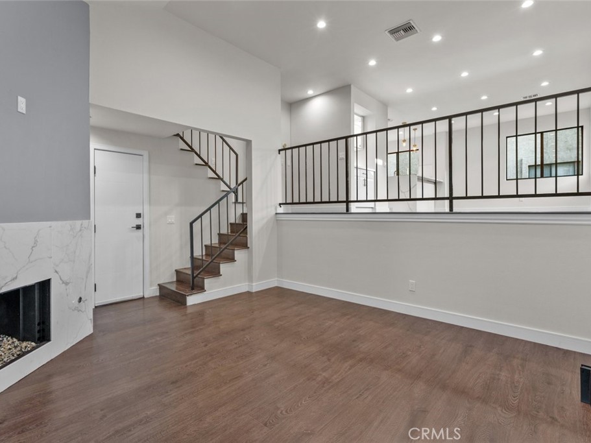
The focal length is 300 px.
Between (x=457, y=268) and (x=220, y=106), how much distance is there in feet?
12.1

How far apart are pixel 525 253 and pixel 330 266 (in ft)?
7.50

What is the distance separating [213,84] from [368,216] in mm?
2855

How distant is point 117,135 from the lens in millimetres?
4219

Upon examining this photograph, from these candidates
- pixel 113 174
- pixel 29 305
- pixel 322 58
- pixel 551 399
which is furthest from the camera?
pixel 322 58

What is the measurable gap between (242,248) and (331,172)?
269 cm

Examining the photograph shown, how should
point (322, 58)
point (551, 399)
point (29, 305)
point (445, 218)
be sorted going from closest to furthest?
point (551, 399)
point (29, 305)
point (445, 218)
point (322, 58)

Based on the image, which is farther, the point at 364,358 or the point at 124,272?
the point at 124,272

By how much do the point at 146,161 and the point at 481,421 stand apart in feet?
15.8

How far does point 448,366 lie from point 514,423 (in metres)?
0.66

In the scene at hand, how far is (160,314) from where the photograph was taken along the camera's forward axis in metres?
3.68

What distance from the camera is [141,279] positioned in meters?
4.50

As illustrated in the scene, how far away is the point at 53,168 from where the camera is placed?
2.57m

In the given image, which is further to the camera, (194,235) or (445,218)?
(194,235)

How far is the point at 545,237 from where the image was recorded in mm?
2812

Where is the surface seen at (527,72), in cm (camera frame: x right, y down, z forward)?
(444, -285, 590)

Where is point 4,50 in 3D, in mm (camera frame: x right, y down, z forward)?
(-2118, -1242, 2101)

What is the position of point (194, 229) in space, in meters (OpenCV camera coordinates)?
(-1.75, 0.13, 5.09)

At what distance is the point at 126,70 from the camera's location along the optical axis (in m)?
3.28

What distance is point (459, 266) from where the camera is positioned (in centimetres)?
328

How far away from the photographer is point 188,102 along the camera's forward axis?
3905 mm

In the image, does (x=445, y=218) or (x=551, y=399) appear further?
(x=445, y=218)

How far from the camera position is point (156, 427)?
5.48 ft
